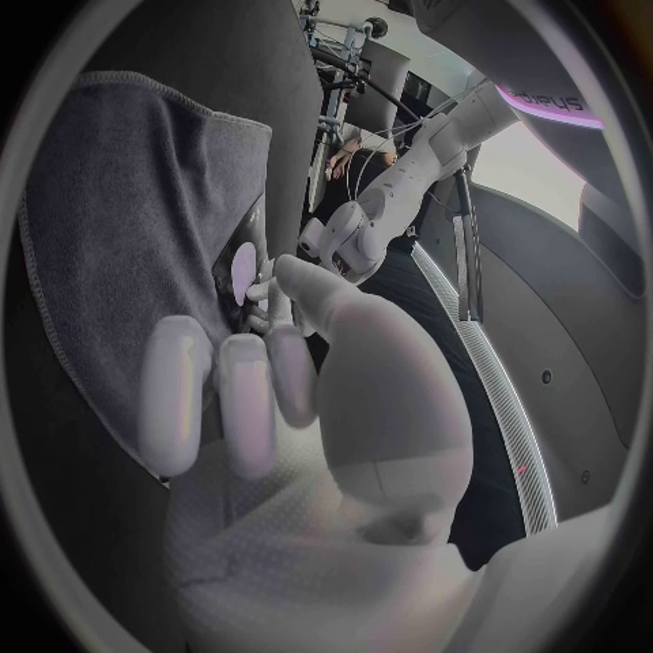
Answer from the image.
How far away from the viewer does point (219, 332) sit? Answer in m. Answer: 0.23 meters.
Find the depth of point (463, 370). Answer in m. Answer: 1.20 meters.
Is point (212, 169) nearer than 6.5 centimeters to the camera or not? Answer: No.
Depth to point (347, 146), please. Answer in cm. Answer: 121 centimeters.
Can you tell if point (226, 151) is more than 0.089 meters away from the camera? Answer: Yes.
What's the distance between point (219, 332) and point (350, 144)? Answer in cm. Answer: 156 centimeters.
